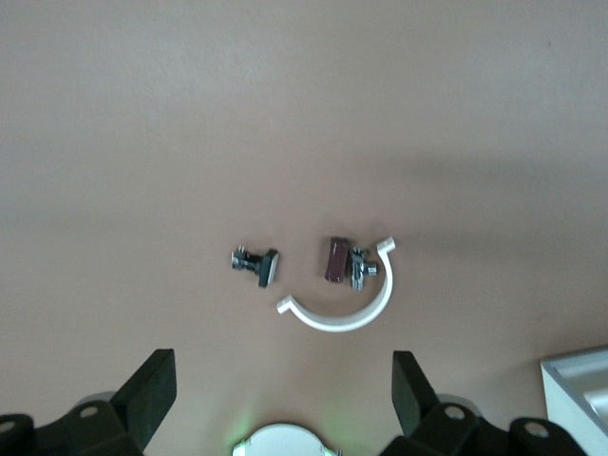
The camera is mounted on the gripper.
Q1. Estimate depth: the surface at (219, 251). Give it in millimeters.
A1. 545 millimeters.

Q2. I'd like the distance from the camera to the surface at (287, 322). Give it in millimeters.
A2. 579 millimeters.

Q3. Is the surface at (580, 199) nearer than 200 millimeters to the camera or not? Answer yes or no.
A3. No.

Q4. how far the surface at (212, 325) from the surface at (287, 322)
Give it in millimeters.
A4. 120 millimeters.

Q5. Checking: how far is the surface at (212, 325) from my camera right now in millimeters?
A5. 586 millimeters.

Q6. Distance from camera to the surface at (547, 35): does it exceed 600 millimeters? Answer yes or no.
A6. No.

